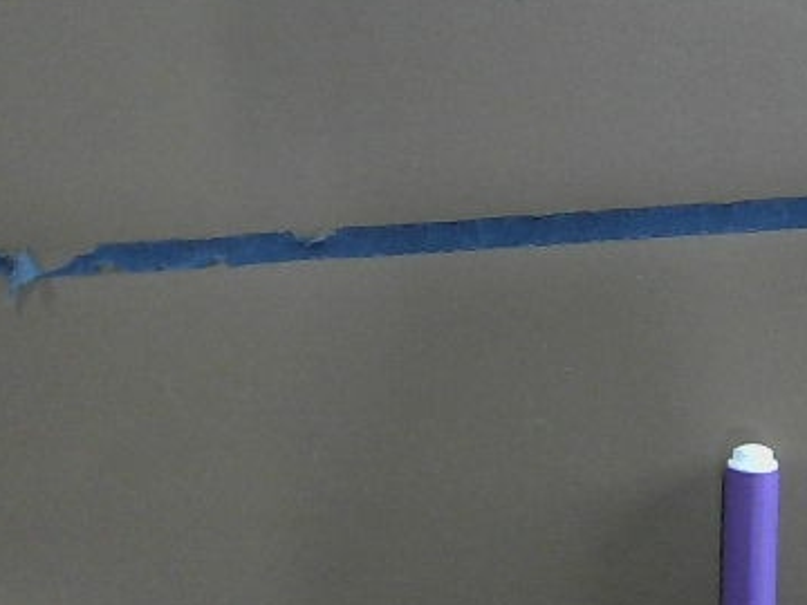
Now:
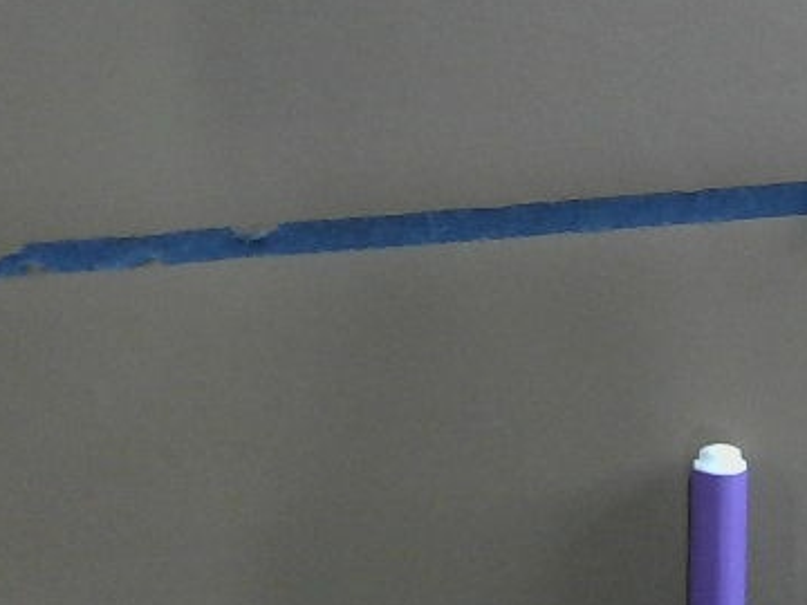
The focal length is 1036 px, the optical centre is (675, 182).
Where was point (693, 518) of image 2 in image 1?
[727, 515]
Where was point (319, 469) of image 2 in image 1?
[371, 462]
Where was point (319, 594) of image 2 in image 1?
[369, 582]
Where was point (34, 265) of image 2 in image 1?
[107, 265]
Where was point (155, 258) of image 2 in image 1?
[219, 260]
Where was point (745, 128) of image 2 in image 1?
[779, 143]
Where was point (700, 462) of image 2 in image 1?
[734, 461]
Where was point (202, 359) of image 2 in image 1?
[262, 356]
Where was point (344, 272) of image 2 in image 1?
[396, 275]
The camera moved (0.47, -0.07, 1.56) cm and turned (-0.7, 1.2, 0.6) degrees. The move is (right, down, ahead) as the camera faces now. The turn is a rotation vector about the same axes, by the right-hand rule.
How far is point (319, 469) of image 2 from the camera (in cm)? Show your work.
Same point in image 1: (371, 462)
Lens distortion: small
Without the rotation = (371, 462) rotated by (0.7, -1.2, -0.6) degrees = (351, 453)
Shift in x = 351 - 319 = 32 px
Pixels from centre = 351 - 675 = -324 px
Depth = (focal length * move right - pixels from centre * move ahead) / shift = (1036 * 0.47 - (-324) * 1.56) / 32 = (486.92 - (-505.44)) / 32 = 992.36 / 32 = 31.0 cm
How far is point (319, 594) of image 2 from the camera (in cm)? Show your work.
Same point in image 1: (369, 582)
Lens distortion: small
Without the rotation = (369, 582) rotated by (0.7, -1.2, -0.6) degrees = (351, 573)
Shift in x = 351 - 319 = 32 px
Pixels from centre = 351 - 675 = -324 px
Depth = (focal length * move right - pixels from centre * move ahead) / shift = (1036 * 0.47 - (-324) * 1.56) / 32 = (486.92 - (-505.44)) / 32 = 992.36 / 32 = 31.0 cm
